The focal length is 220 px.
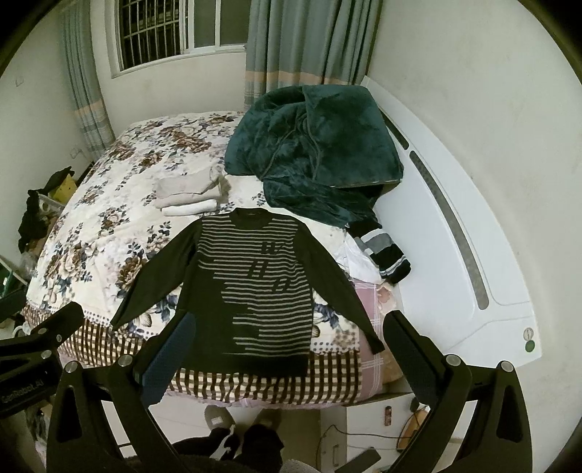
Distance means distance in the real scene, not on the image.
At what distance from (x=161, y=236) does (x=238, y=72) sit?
1.23 m

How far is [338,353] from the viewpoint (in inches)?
30.02

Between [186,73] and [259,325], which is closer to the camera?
[259,325]

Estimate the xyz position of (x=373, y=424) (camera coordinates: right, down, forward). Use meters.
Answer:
(0.375, 0.801, 0.728)

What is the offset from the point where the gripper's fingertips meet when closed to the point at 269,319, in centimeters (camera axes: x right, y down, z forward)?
(-7.9, 23.0, 66.9)

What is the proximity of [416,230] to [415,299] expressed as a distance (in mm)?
307

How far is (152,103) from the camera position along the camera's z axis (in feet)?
4.24

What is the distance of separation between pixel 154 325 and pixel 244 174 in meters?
0.92

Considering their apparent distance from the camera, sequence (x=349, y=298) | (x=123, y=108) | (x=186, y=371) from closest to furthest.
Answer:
(x=186, y=371), (x=349, y=298), (x=123, y=108)

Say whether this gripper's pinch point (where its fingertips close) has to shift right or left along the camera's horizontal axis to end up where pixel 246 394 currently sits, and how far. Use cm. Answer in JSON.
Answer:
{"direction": "left", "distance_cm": 15.4}

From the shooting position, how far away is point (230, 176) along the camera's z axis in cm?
120.8

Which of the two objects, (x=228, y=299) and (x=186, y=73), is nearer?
(x=228, y=299)

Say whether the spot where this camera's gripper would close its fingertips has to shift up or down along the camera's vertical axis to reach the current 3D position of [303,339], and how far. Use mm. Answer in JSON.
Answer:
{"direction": "down", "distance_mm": 300}

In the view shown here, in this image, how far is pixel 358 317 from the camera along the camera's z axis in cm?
84.1

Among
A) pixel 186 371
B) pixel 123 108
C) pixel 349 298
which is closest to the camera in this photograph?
pixel 186 371

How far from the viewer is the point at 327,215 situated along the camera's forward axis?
1079 millimetres

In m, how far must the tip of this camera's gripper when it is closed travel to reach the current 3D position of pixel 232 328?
0.71

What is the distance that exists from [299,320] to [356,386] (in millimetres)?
341

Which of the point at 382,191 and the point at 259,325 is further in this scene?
the point at 382,191

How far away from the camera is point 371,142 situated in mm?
870

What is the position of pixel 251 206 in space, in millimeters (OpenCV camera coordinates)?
(-197, -204, 1093)

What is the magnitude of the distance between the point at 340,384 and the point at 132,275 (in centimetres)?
96.7

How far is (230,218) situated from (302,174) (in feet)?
1.41

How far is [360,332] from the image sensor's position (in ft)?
2.69

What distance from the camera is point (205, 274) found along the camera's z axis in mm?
859

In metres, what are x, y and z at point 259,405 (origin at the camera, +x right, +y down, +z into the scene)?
(-0.114, 0.581, 0.670)

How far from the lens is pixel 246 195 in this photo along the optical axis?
1131 millimetres
